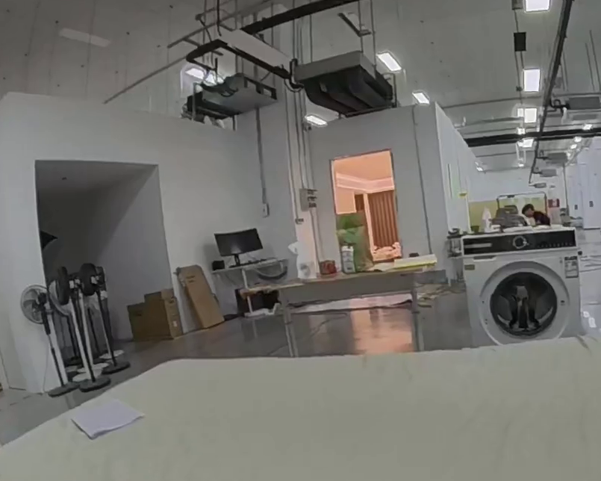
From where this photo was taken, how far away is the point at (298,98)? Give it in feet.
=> 25
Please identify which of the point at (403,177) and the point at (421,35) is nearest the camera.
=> point at (403,177)
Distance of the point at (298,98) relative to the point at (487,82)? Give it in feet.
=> 13
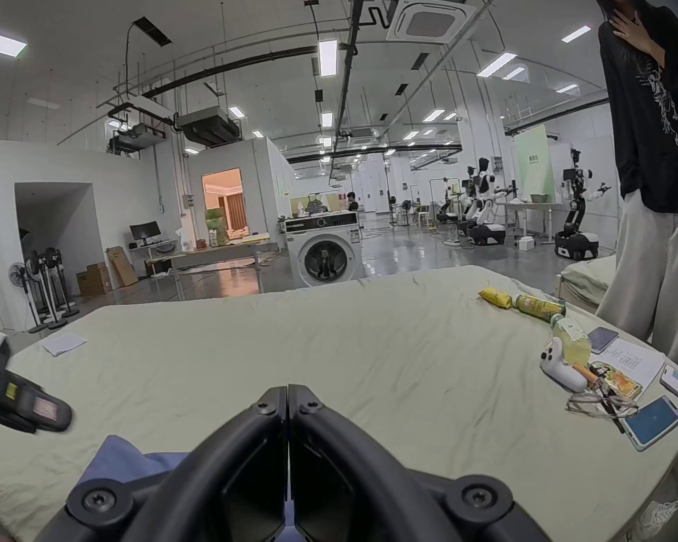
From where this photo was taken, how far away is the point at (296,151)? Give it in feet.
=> 28
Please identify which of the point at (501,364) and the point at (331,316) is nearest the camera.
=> point at (501,364)
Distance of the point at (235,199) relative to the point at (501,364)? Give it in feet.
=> 25
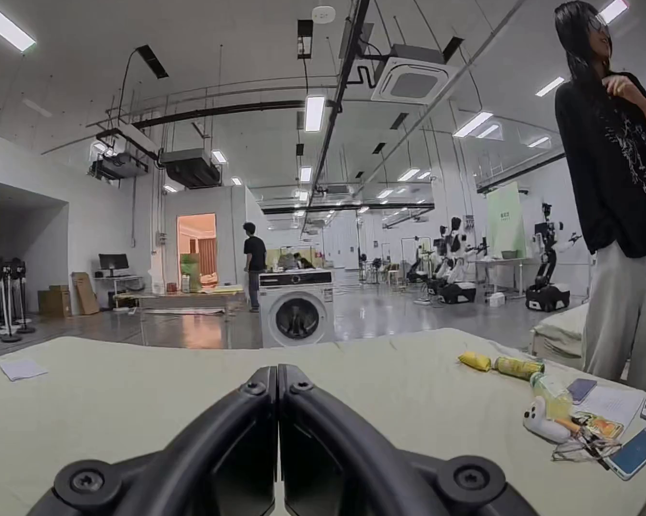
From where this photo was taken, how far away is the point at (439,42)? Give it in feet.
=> 14
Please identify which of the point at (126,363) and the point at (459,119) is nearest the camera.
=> point at (126,363)
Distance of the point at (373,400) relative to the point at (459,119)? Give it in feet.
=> 29
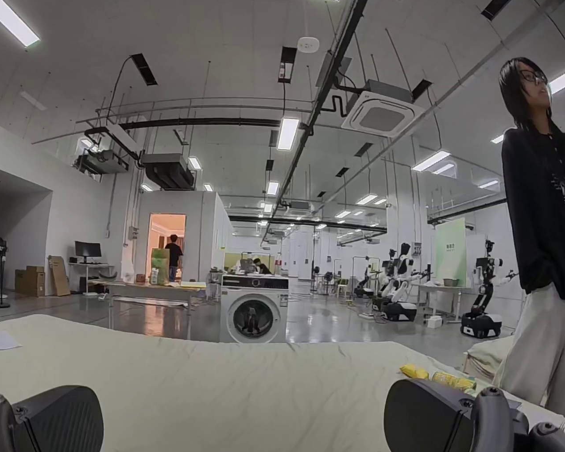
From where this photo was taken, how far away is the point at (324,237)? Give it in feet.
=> 28
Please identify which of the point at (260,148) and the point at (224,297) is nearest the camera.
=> point at (224,297)
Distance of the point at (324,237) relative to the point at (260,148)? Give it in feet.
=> 13
